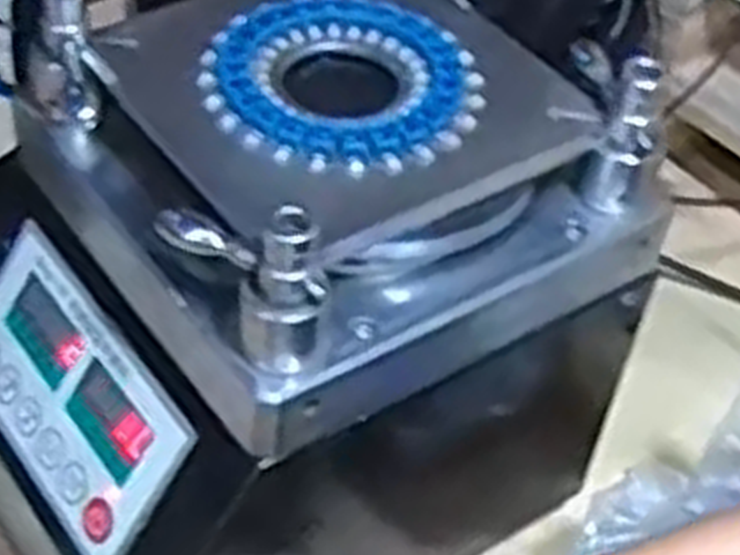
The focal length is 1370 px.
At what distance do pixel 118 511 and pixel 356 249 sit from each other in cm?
16.3

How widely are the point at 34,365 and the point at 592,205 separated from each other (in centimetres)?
26.5

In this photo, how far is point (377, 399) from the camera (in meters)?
0.556

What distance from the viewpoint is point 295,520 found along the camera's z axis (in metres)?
0.750

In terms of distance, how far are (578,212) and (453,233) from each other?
0.065m

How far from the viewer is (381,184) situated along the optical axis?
0.550 metres

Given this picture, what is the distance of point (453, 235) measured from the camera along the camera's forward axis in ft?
1.883

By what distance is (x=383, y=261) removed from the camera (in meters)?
0.559

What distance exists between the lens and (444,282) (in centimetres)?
57.5

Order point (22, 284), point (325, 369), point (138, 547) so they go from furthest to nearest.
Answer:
point (22, 284), point (138, 547), point (325, 369)

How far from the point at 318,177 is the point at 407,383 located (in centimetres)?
9.2

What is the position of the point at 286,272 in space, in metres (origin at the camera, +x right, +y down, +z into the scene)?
(-0.030, -0.002, 0.493)

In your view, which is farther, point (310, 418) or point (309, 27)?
point (309, 27)

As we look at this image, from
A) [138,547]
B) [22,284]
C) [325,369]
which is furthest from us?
[22,284]

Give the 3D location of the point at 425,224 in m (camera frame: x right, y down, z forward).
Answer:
(0.022, -0.021, 0.546)

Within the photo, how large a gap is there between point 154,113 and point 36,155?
79 millimetres

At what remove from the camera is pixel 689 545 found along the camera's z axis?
363 mm

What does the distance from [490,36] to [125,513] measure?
0.271 m

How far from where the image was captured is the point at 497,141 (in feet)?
1.880

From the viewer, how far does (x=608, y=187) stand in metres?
0.600

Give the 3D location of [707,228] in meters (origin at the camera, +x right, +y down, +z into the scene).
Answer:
(0.222, -0.033, 0.934)
